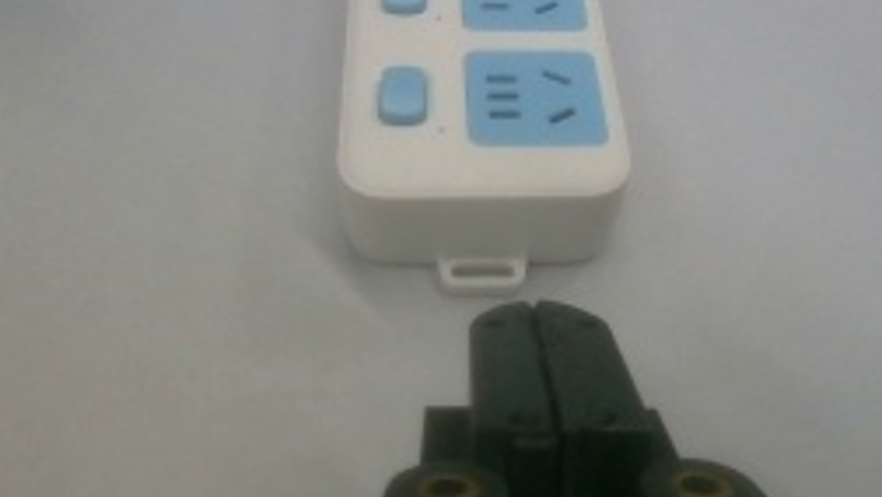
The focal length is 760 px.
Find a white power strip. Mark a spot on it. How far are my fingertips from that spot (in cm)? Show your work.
Where the fingertips would meet: pixel (524, 359), depth ≈ 11.2 cm
White power strip: pixel (484, 155), depth ≈ 18.5 cm
Forward = object depth - fingertip depth = 18.5 - 11.2 = 7.3 cm
Right of the fingertips ≈ -0.4 cm
Down from the fingertips ≈ -4.5 cm
Straight-line distance = √(forward² + right² + down²) = √(7.3² + (-0.4)² + (-4.5)²) = 8.6 cm
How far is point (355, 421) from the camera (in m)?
0.179
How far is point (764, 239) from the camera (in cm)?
21.2
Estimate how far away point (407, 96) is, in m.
0.191
